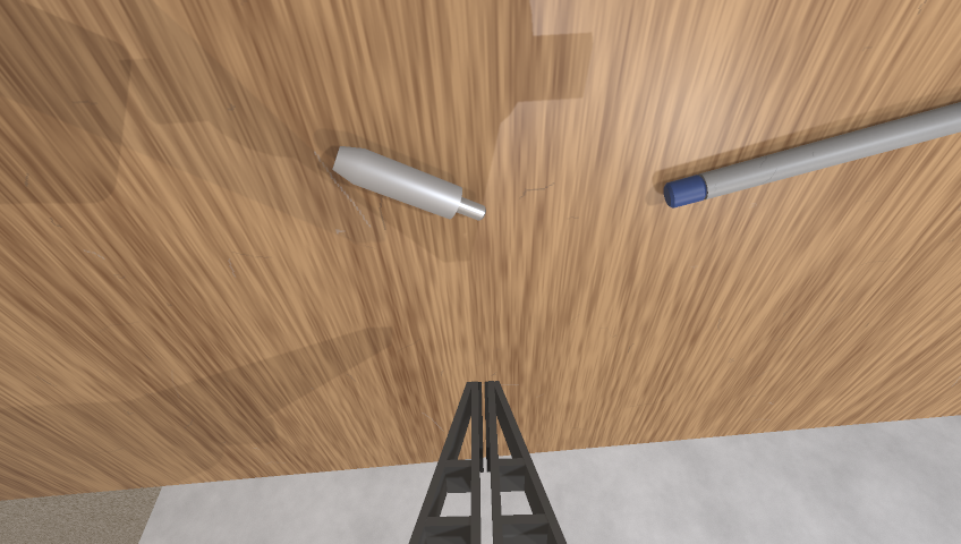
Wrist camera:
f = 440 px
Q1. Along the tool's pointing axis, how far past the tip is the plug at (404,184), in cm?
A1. around 2.9 cm

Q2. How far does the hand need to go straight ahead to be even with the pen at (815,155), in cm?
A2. around 3.8 cm

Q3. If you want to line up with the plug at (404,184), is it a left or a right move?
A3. left

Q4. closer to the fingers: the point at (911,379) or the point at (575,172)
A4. the point at (575,172)

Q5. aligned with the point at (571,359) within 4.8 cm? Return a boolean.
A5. false

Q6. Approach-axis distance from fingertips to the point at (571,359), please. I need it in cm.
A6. around 7.2 cm

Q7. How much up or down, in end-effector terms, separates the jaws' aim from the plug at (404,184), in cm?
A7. 6.1 cm up

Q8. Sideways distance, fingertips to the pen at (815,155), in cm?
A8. 10.8 cm right

